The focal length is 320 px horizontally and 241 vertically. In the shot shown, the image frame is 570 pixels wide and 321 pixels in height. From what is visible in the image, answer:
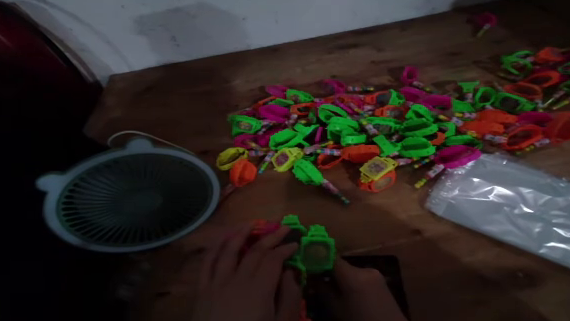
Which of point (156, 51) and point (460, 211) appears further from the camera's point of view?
point (156, 51)

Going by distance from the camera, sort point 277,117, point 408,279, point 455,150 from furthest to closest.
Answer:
point 277,117
point 455,150
point 408,279

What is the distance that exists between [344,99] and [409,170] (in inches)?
7.93

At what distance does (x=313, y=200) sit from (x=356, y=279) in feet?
0.593

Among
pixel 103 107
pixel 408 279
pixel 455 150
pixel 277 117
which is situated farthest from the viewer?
pixel 103 107

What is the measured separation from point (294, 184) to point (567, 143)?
408mm

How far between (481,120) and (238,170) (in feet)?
1.259

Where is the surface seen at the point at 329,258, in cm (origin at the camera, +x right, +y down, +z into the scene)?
(4.5, 12.6, 31.7)

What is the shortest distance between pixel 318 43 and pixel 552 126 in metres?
0.593

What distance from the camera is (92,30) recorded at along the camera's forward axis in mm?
758

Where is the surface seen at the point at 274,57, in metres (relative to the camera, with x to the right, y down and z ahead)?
(-0.024, -0.355, 0.798)

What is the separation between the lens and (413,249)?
38.2 centimetres

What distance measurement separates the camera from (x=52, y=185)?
0.364 meters

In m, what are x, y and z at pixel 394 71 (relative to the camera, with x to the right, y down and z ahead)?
(0.235, -0.252, 0.639)

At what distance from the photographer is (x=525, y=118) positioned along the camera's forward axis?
1.493ft

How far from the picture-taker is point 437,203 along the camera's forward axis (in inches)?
16.19

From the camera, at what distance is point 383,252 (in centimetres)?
39.2

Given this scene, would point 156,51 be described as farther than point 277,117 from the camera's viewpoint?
Yes

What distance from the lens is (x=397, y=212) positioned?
42.3 cm

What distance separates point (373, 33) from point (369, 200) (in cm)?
62.7

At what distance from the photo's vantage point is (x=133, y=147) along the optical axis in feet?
1.250

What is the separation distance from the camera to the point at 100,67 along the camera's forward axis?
86.0cm
